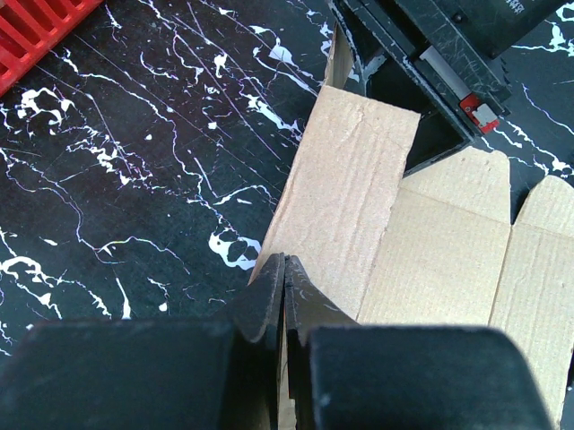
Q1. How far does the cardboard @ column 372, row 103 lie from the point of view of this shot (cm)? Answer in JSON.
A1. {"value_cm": 16.9}

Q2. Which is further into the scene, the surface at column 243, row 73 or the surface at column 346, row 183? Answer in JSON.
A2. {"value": "surface at column 243, row 73"}

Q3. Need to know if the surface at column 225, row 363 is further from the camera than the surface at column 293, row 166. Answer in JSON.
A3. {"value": false}

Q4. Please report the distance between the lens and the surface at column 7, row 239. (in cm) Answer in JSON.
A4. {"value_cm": 24.7}

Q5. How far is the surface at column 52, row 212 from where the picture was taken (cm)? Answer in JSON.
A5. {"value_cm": 25.1}

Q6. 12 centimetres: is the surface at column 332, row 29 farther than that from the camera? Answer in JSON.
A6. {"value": true}

